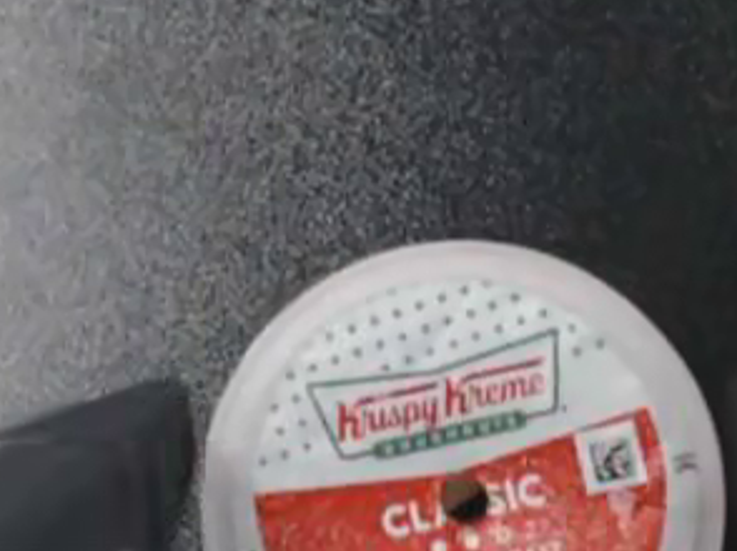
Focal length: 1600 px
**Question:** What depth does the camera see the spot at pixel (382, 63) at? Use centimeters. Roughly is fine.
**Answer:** 20 cm

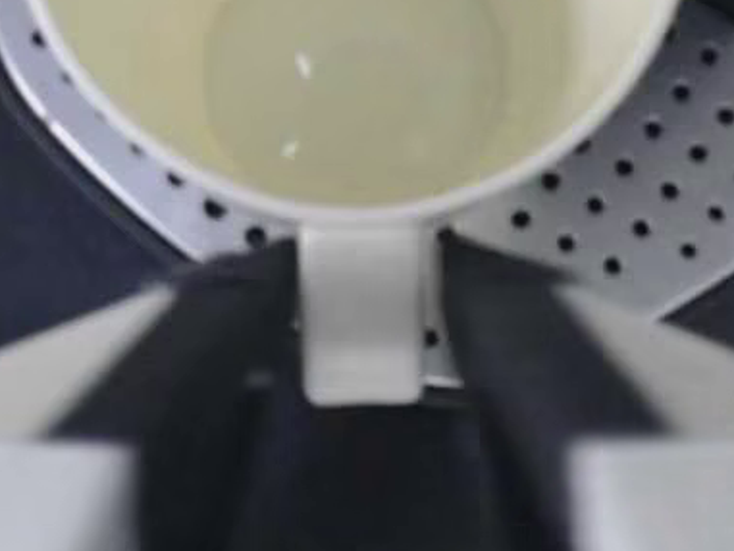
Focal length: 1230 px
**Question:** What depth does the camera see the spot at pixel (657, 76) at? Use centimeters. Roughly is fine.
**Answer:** 23 cm

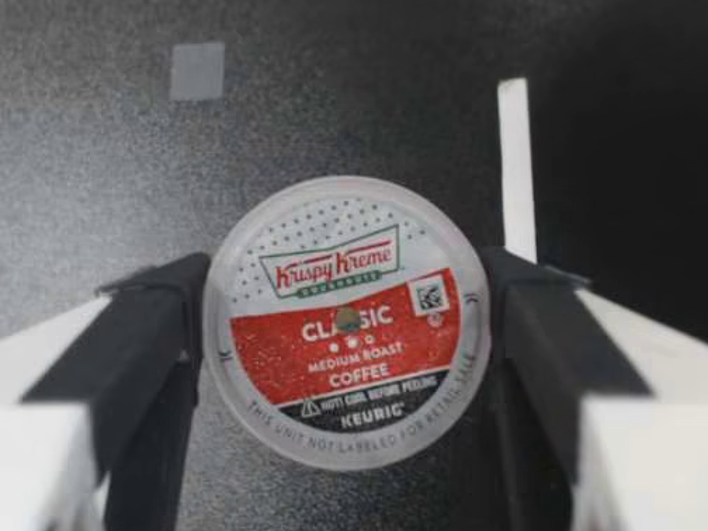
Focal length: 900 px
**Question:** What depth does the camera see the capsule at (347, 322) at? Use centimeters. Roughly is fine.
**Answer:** 12 cm

